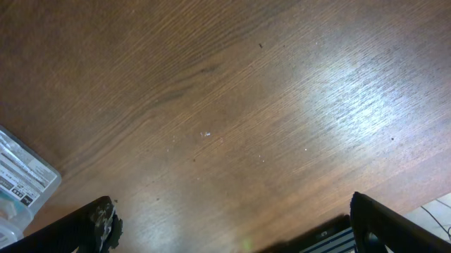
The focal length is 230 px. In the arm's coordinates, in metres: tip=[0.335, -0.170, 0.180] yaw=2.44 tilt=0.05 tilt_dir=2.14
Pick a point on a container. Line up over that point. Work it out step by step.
Container: pixel (30, 178)
Going straight down, the gripper lands at: (217, 86)
Error right in the image: about -0.221 m
Error up in the image: about -0.100 m
Image right, in the arm's axes = (cos(yaw), sin(yaw)) = (cos(2.44), sin(2.44)) = (-0.764, 0.645)
Image up, in the arm's axes = (-sin(yaw), cos(yaw)) = (-0.645, -0.764)
Move = error right * image right + error up * image up = -0.221 * (-0.764, 0.645) + (-0.100) * (-0.645, -0.764) = (0.233, -0.066) m
New position = tip + move = (0.335, -0.170) + (0.233, -0.066) = (0.568, -0.236) m
Length of the move = sqrt(0.233^2 + (-0.066)^2) = 0.242 m
Lined up before the move (within 0.02 m)? 0.242 >= 0.02, so no
